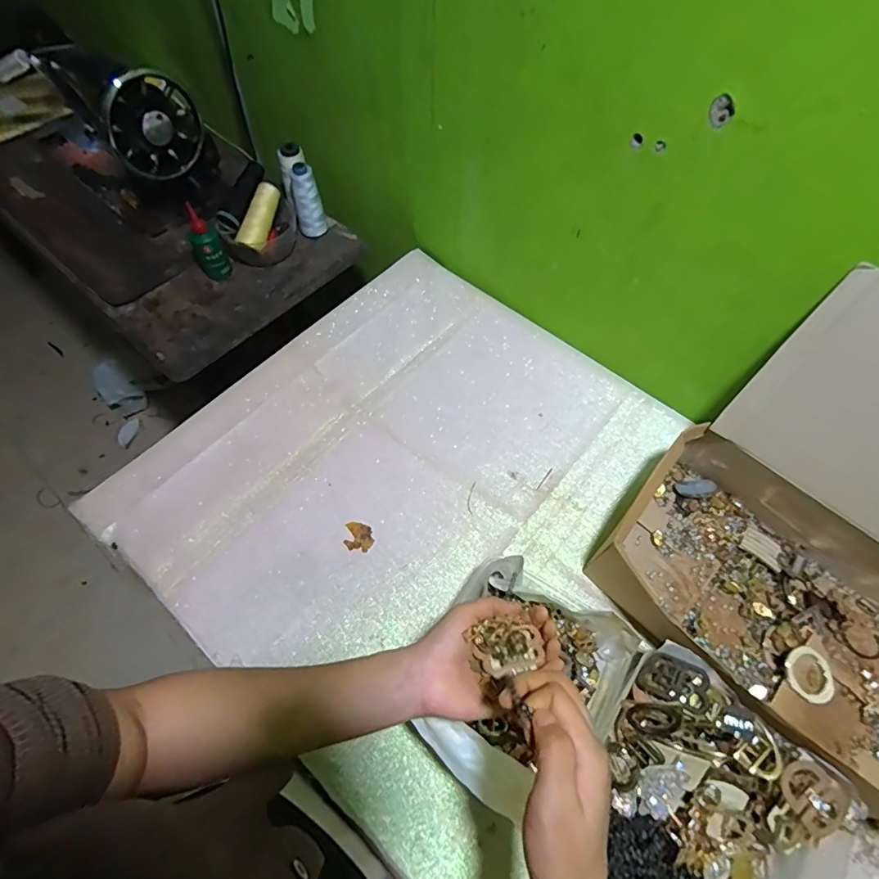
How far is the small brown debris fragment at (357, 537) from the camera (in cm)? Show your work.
Edges: (359, 522), (359, 551)
Real span ≈ 3.6 cm
Span in pixels = 551 − 522 = 29 px
Focal length ≈ 480 px
Depth = focal length × real span ÷ span in pixels = 480 × 3.6 ÷ 29 = 59.6 cm
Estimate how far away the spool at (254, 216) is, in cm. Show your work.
Edges: (274, 186), (247, 247)
Real span ≈ 10.7 cm
Span in pixels = √((274 − 247)² + (247 − 186)²) = 67 px
Depth = focal length × real span ÷ span in pixels = 480 × 10.7 ÷ 67 = 76.7 cm
